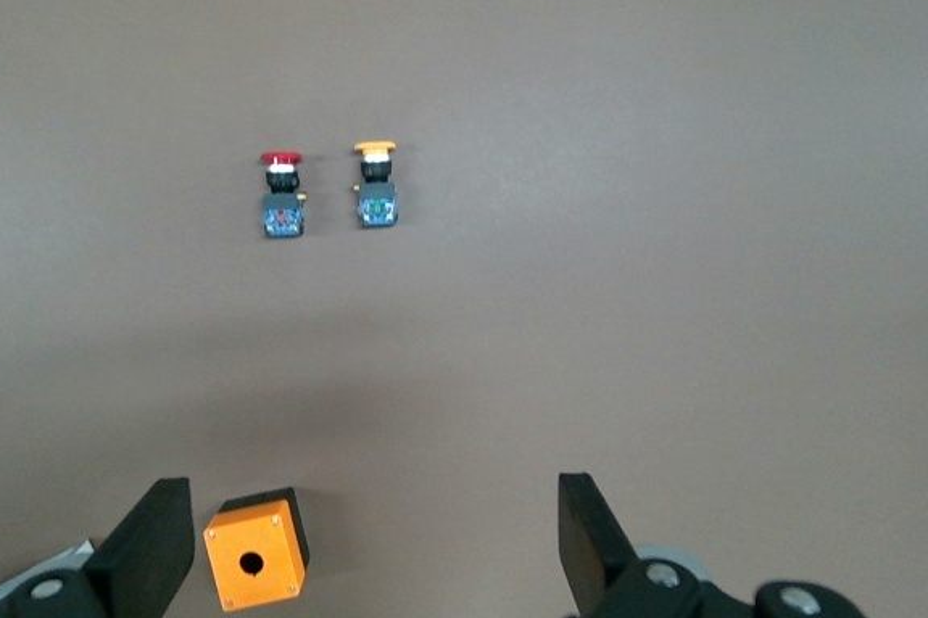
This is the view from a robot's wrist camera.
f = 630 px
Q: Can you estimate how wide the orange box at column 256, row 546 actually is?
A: 87 mm
